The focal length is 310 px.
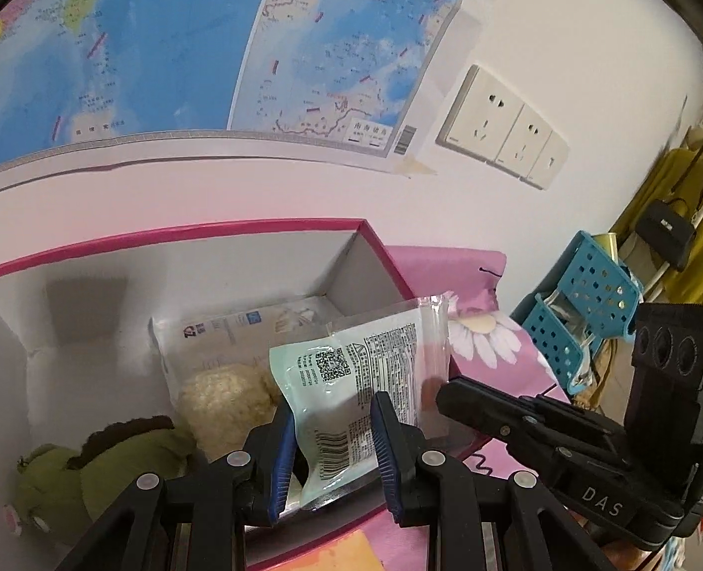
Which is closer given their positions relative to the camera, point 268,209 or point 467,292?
point 268,209

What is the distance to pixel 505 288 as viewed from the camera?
1.964 feet

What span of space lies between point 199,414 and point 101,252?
0.367 feet

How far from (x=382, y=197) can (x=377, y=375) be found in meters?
0.197

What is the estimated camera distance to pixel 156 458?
97mm

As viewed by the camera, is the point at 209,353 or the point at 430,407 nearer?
the point at 430,407

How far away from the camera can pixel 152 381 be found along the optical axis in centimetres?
17.6

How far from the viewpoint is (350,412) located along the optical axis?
0.363 ft

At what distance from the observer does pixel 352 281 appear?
0.805ft

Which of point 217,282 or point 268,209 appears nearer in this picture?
point 217,282

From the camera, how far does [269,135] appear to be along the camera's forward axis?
18.8cm

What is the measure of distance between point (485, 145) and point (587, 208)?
1.474ft

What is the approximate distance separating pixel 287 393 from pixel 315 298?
0.579 ft

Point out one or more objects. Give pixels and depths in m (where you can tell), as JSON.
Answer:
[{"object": "green plush toy", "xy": [101, 460], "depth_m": 0.087}, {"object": "wall map", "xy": [136, 47]}, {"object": "flat white pack", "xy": [235, 331], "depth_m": 0.212}, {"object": "snack packet", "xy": [360, 396], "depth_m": 0.114}, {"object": "cream fluffy toy", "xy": [225, 400], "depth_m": 0.114}]

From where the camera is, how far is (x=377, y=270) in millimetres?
220

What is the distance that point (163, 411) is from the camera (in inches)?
6.51

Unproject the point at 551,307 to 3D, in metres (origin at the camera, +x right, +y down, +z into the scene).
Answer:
(0.527, 0.042, 0.679)

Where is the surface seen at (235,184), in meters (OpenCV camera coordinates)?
(-0.083, -0.075, 0.204)
